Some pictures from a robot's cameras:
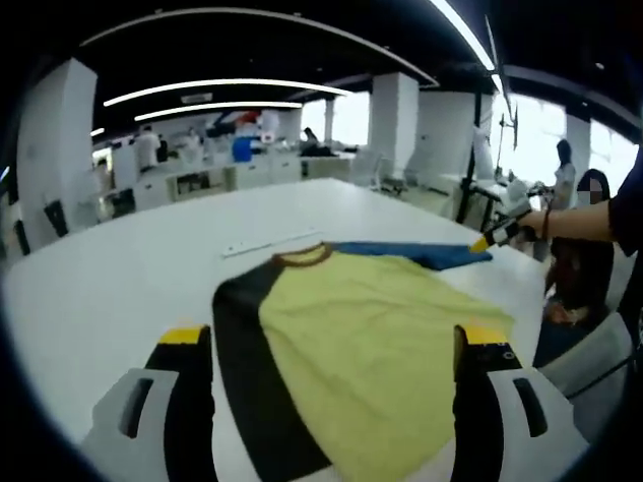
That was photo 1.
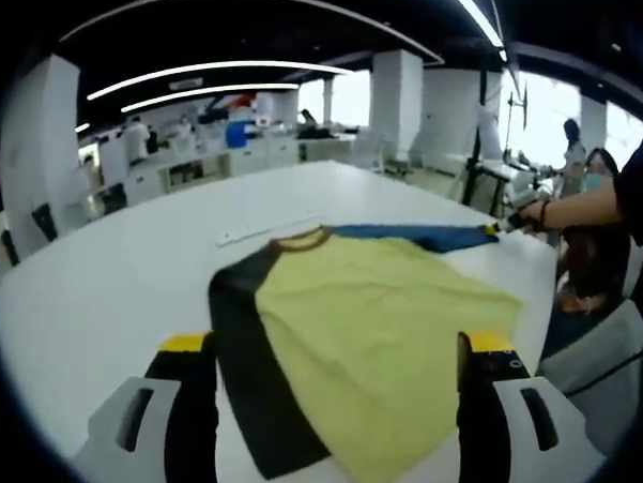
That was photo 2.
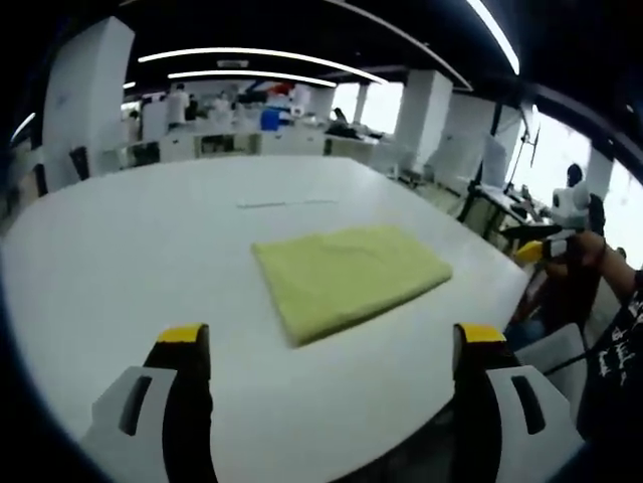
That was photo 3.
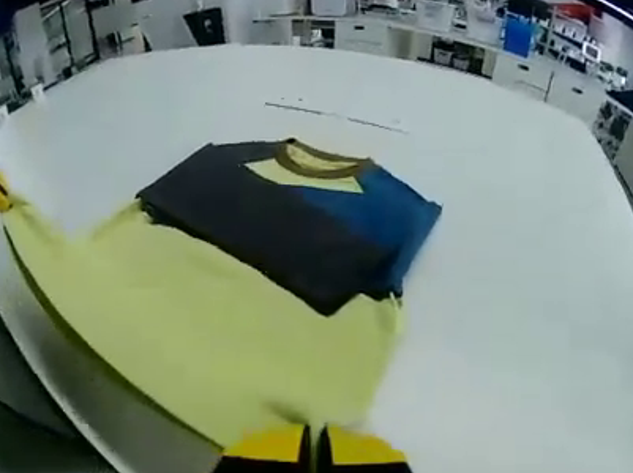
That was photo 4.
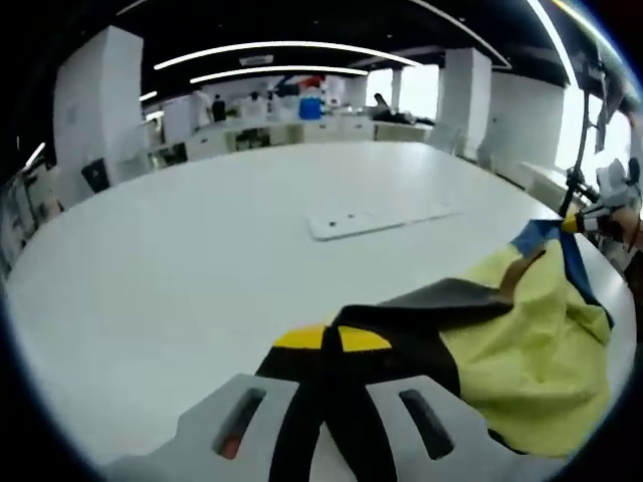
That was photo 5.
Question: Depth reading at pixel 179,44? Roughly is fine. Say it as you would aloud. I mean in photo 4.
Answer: two thousand two hundred sixty-six millimetres

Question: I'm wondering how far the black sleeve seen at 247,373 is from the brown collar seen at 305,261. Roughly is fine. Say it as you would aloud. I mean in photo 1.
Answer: two hundred seventy millimetres

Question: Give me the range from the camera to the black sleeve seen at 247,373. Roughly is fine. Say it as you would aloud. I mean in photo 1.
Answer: two hundred fifteen millimetres

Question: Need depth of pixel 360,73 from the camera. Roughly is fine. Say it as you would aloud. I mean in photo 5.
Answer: four thousand eight hundred forty-five millimetres

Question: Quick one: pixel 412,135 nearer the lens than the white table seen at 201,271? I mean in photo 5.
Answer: no

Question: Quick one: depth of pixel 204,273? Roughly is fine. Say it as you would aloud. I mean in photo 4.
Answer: two hundred ninety-two millimetres

